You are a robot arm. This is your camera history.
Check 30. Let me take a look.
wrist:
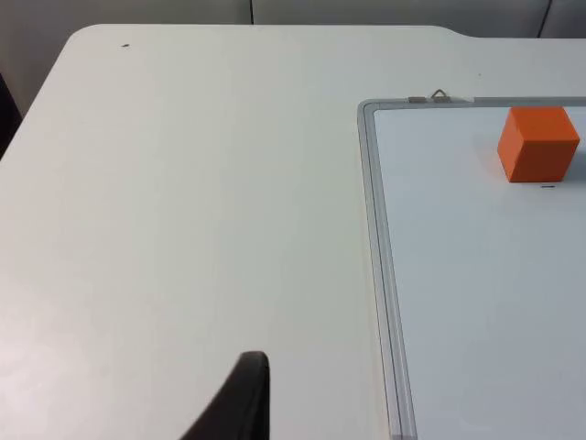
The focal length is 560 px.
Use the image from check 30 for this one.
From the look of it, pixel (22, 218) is 52.1 cm from the camera.
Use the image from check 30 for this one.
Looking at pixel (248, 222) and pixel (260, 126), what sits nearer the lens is pixel (248, 222).
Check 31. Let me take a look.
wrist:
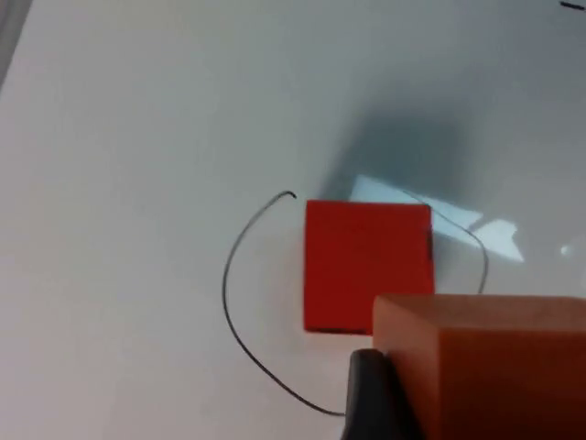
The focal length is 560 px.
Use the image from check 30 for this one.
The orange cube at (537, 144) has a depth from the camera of 49.5 cm.
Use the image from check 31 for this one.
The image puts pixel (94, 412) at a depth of 26.2 cm.
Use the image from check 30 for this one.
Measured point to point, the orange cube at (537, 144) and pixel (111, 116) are 43.7 cm apart.
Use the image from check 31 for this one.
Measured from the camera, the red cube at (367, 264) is 21.1 cm away.
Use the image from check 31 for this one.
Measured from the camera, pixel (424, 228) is 21.2 cm away.
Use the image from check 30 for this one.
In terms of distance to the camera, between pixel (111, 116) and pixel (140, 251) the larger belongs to pixel (111, 116).
